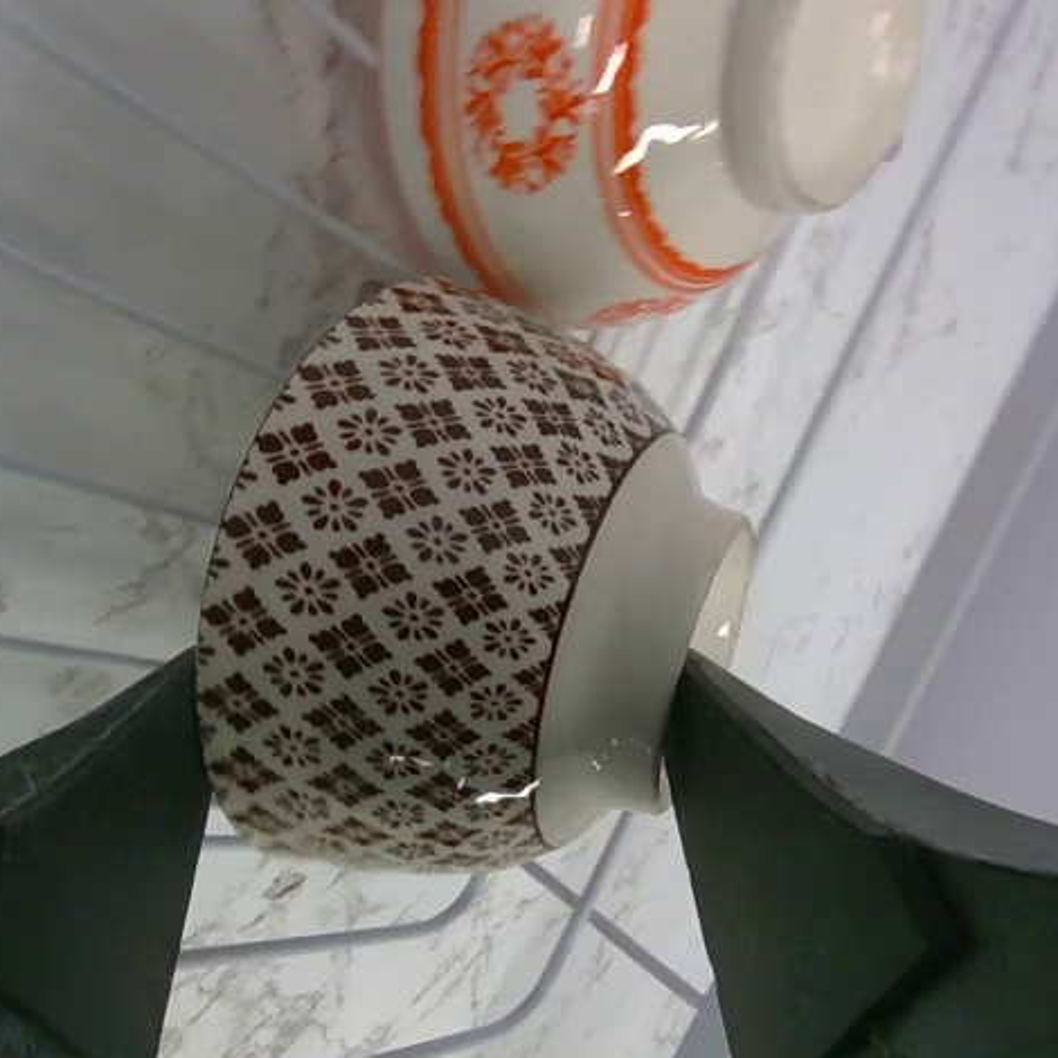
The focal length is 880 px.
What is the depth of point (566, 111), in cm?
14.3
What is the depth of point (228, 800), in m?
0.128
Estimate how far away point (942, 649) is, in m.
0.529
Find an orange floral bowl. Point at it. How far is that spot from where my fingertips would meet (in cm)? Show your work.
Where the fingertips would meet: at (437, 665), depth ~ 14.9 cm
Orange floral bowl: at (599, 156), depth ~ 14.7 cm
Forward = object depth - fingertip depth = 14.7 - 14.9 = -0.2 cm
Right of the fingertips ~ 2.7 cm
Down from the fingertips ~ -8.6 cm
Distance = sqrt(forward**2 + right**2 + down**2) = sqrt((-0.2)**2 + 2.7**2 + (-8.6)**2) = 9.0 cm
